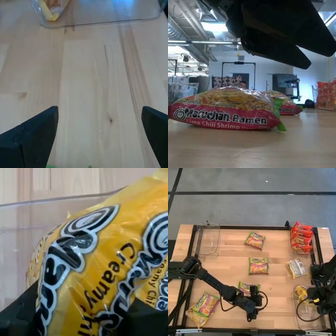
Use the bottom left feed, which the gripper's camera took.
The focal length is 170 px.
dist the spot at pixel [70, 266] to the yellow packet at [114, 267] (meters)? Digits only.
0.015

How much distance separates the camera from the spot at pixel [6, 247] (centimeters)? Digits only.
23.6

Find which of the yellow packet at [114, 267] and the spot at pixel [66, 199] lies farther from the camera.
spot at pixel [66, 199]

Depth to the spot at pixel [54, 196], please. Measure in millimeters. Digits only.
238

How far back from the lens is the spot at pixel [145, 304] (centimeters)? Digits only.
7.3

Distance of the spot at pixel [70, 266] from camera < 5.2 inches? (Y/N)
Y

